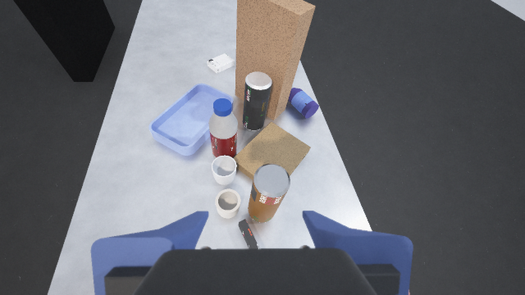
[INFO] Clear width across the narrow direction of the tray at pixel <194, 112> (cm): 10.2
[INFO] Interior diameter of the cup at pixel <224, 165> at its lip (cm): 4.3
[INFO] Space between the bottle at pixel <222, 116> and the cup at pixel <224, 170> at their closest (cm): 0.6
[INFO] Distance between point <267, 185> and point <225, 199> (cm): 14.6
